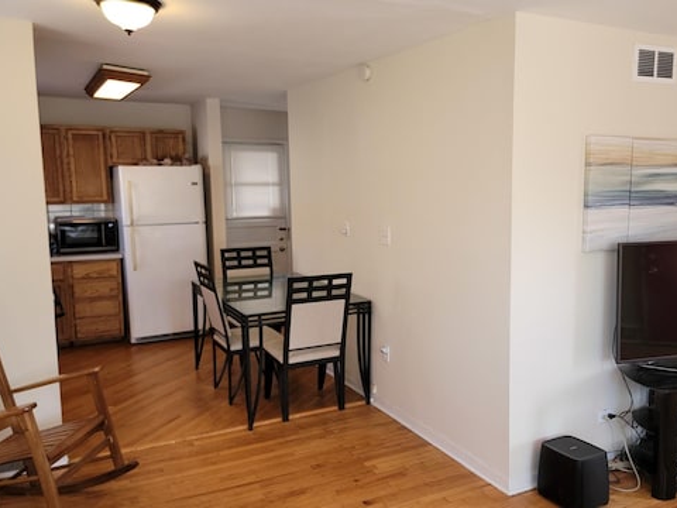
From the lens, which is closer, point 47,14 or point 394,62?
point 47,14

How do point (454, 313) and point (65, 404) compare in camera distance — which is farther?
point (65, 404)

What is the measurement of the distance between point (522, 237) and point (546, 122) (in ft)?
1.87

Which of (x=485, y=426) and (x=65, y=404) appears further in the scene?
(x=65, y=404)

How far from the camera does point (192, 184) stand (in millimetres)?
5941

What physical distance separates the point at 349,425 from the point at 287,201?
3.81 meters

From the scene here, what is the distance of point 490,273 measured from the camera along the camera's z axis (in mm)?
2957

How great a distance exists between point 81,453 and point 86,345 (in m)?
2.57

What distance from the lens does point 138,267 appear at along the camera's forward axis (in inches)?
230

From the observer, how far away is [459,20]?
2863mm

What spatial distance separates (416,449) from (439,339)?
662mm

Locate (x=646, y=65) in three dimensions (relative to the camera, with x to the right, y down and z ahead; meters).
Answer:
(1.62, -0.99, 3.02)

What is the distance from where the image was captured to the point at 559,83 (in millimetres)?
2804

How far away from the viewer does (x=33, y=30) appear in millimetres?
3149

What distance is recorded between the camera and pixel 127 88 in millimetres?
4673

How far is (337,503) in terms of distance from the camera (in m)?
2.90

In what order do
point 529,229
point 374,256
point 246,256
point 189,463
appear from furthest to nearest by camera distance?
point 246,256, point 374,256, point 189,463, point 529,229

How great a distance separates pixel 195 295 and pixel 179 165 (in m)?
1.54

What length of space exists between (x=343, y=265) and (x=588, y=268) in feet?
6.47

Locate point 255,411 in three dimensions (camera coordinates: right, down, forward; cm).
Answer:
(-55, 106, 405)

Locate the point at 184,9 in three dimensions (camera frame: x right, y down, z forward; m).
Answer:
(-0.71, -1.12, 2.78)

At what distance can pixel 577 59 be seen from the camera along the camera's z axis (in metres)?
2.84

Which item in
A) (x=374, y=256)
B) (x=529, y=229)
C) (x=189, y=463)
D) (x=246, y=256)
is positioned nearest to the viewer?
(x=529, y=229)
